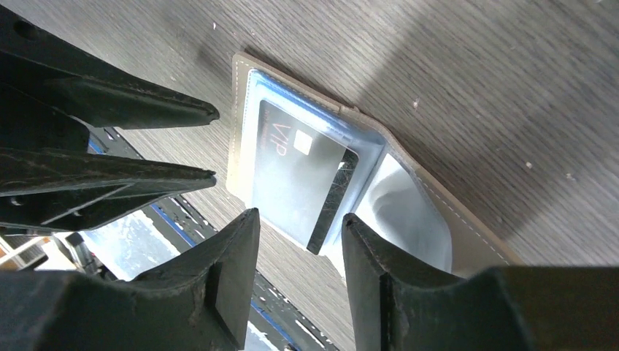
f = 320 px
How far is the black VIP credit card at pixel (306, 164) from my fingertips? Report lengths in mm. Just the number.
27
